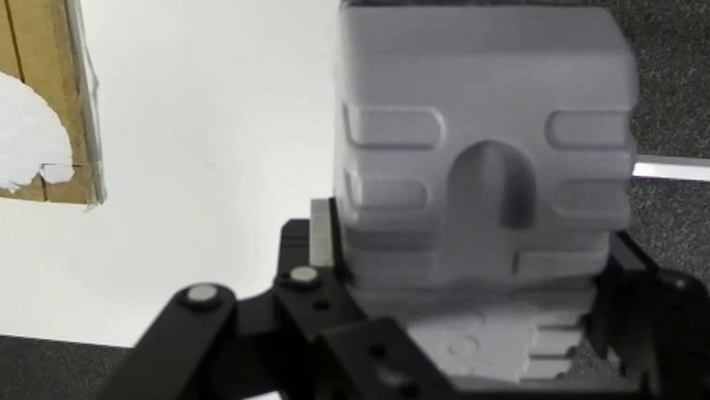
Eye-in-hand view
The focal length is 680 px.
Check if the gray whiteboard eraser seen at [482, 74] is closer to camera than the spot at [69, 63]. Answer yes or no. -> yes
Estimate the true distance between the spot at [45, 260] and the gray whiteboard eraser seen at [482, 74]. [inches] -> 13.0 in
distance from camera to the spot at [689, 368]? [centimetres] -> 10.0 cm
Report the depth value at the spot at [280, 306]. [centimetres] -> 12.0 cm
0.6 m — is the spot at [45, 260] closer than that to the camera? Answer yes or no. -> yes
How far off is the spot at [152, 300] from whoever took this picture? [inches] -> 15.7 in
